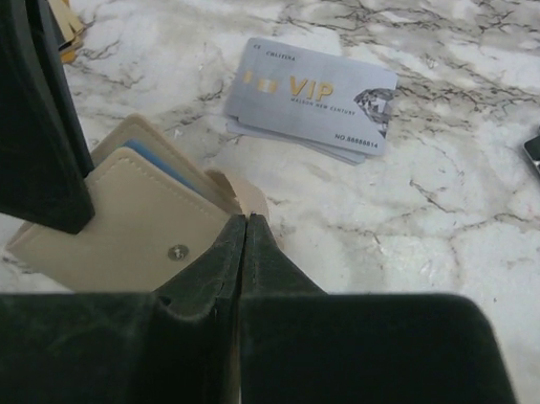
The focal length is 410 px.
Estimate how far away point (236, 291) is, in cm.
8.2
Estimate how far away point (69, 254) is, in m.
0.159
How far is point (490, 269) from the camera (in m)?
0.223
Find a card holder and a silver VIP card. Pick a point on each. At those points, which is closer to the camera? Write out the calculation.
Card holder: pixel (152, 226), depth ≈ 16.0 cm
Silver VIP card: pixel (295, 91), depth ≈ 24.7 cm
Compare the depths: 16.0 < 24.7
Answer: card holder
